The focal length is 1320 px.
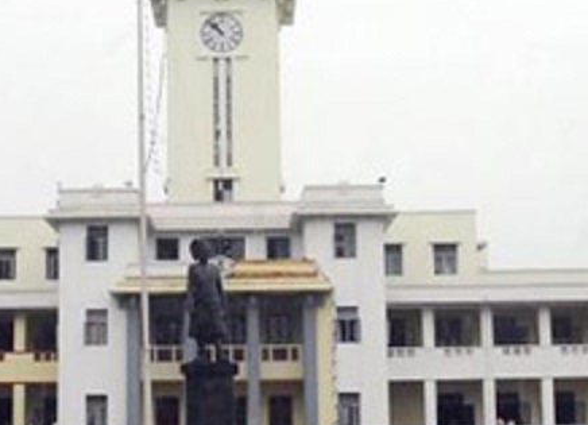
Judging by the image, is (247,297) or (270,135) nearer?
(247,297)

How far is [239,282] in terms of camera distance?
149 ft

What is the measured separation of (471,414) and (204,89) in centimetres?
1724

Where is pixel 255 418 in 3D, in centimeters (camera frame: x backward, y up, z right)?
(-4506, -709, -131)

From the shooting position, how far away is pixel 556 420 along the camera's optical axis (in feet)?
174

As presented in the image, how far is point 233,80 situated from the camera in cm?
5534

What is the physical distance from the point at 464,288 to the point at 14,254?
18.1m

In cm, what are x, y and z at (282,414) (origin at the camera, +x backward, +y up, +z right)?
(-4898, -754, -42)

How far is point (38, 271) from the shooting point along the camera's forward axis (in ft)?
173

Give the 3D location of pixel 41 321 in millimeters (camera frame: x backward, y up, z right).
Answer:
(-52534, -4408, -10210)

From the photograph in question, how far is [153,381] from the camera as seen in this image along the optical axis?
157 ft

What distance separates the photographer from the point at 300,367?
47283 millimetres

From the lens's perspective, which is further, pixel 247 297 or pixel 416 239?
pixel 416 239

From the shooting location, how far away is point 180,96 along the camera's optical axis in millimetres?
55320

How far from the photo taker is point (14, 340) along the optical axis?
170ft

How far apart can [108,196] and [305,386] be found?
33.1 ft

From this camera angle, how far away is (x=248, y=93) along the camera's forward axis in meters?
55.3

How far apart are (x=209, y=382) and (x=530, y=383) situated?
85.2 ft

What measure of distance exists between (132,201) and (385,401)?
38.6 feet

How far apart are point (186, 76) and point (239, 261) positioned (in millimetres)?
11208
